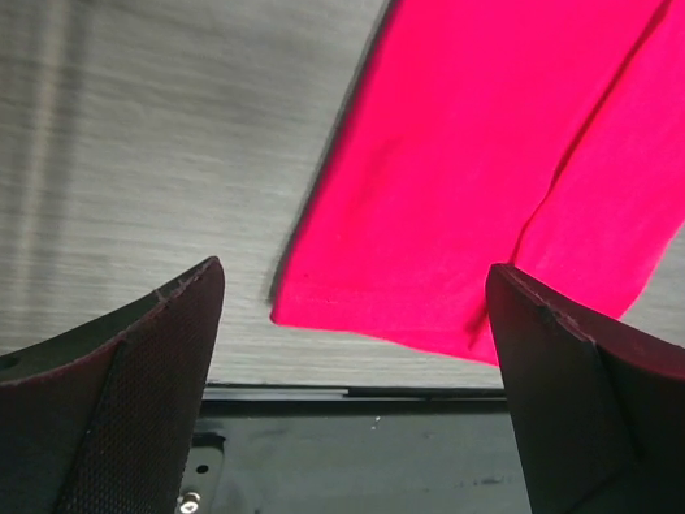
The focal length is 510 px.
Would you need to slide right to line up with the pink cloth at [575, 69]? Reply YES or NO.
=> YES
How far does the TCP still need to travel forward to reach the level of the pink cloth at [575, 69], in metres?
=> 0.117
